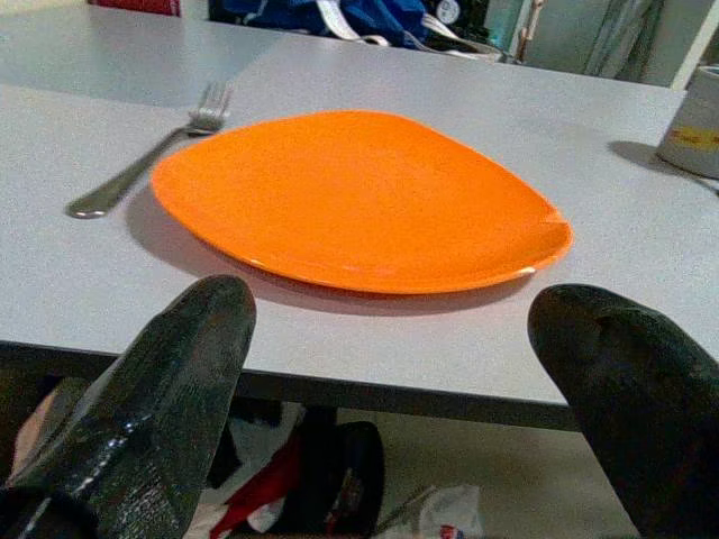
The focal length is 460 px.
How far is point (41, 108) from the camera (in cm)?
34.5
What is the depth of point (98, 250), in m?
0.210
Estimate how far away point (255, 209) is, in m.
0.252
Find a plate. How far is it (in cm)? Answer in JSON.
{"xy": [360, 197], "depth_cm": 28.5}
